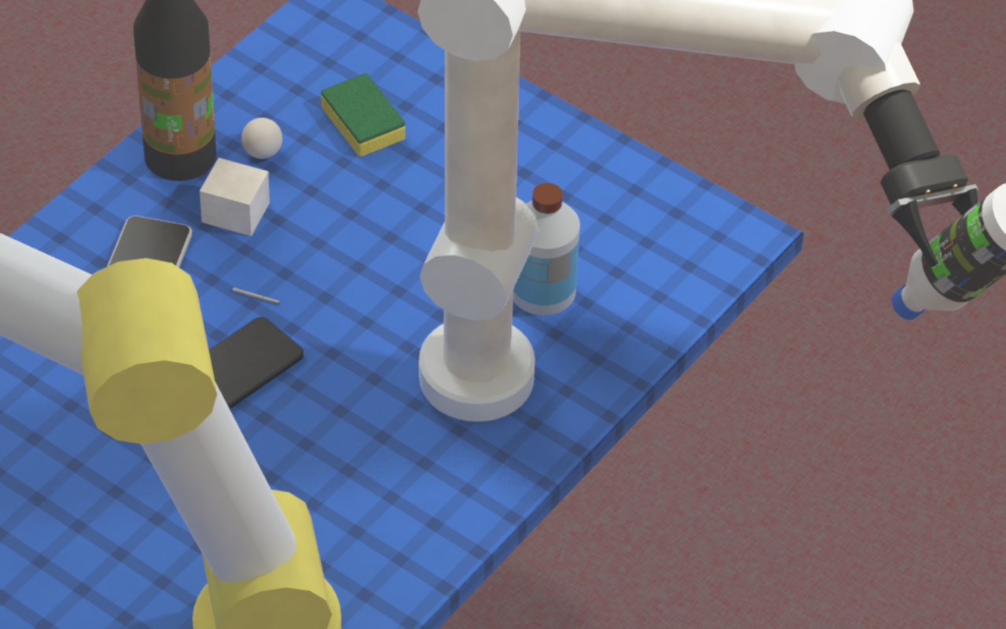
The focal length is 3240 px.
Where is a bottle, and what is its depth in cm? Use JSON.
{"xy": [550, 255], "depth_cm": 321.1}
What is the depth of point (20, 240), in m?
3.328
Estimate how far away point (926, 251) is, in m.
2.849
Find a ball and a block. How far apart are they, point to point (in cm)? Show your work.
Ball: pixel (262, 137), depth ~ 338.1 cm
Block: pixel (234, 196), depth ~ 331.1 cm
Gap across the image ~ 6.8 cm
Depth gap = 338.1 - 331.1 = 7.0 cm
Total distance = sqrt(gap across the image**2 + depth gap**2) = sqrt(6.8**2 + 7.0**2) = 9.8 cm
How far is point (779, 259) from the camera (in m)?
3.340
